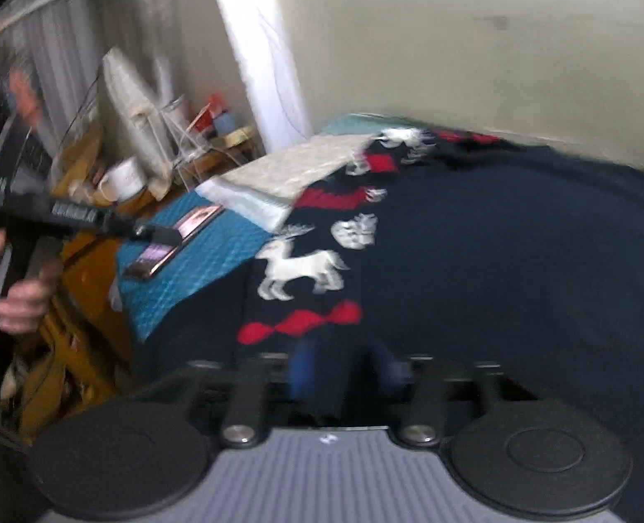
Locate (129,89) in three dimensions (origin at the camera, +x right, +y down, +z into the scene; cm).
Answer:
(-49.0, -44.1, 59.4)

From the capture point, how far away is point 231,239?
1.103ft

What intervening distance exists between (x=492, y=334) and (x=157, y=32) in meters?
1.287

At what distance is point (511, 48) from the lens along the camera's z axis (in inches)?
12.68

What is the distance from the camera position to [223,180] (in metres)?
0.546

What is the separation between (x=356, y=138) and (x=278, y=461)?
0.551m

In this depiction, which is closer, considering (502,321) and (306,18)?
(502,321)

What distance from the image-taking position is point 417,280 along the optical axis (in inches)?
8.09

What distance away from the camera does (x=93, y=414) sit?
53mm

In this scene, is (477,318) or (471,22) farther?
(471,22)

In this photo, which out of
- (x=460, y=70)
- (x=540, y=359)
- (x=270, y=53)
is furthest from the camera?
(x=270, y=53)

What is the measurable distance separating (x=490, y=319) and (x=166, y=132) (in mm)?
861

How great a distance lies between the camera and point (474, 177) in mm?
289

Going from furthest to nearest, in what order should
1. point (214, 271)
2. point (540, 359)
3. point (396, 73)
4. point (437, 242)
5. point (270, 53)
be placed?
point (270, 53) → point (396, 73) → point (214, 271) → point (437, 242) → point (540, 359)

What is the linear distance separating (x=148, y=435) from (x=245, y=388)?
2.8 centimetres

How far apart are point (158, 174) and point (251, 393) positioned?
2.604ft

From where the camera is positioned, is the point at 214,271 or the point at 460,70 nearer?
the point at 214,271

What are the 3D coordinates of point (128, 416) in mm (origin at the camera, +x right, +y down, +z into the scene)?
(-46, 36, 57)

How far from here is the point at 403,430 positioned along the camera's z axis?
0.060m

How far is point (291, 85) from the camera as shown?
754 mm

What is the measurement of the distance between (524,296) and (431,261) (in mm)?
72

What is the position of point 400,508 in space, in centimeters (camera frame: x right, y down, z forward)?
(1.3, 4.1, 3.9)

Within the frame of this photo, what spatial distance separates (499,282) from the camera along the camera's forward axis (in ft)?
0.594
